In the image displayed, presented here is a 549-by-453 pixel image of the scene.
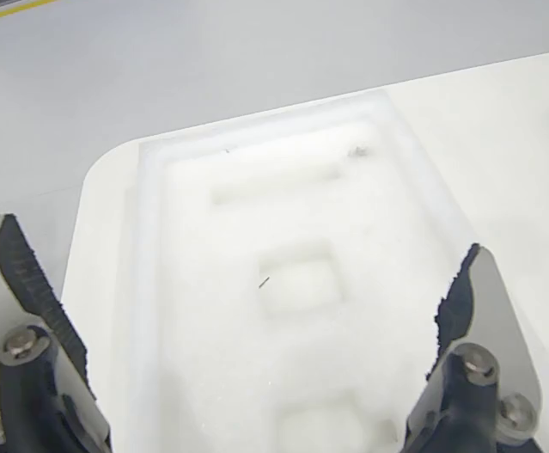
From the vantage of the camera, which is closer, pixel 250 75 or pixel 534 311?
pixel 534 311

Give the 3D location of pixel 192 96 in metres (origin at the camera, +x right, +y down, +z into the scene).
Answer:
(-0.315, -0.500, 1.573)

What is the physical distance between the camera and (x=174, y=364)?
0.697 feet

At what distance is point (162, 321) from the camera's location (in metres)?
0.23

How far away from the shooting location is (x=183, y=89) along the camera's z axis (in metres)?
1.61

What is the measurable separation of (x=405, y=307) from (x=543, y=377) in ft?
0.28

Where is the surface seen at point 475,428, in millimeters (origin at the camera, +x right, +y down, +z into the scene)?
(36, 36, 74)

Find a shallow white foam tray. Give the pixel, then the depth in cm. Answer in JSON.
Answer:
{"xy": [151, 250], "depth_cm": 25.5}

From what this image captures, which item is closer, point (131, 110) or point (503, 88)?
point (503, 88)

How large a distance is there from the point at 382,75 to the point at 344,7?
54.0 centimetres

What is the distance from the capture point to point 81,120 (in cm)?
159.2

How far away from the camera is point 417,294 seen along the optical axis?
0.22 metres

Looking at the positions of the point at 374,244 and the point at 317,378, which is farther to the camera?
the point at 374,244

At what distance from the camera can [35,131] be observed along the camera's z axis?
5.206 ft

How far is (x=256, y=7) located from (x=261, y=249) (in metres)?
1.95

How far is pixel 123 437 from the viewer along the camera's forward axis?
186mm

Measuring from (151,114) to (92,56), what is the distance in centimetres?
63.6

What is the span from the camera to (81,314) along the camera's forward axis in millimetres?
259
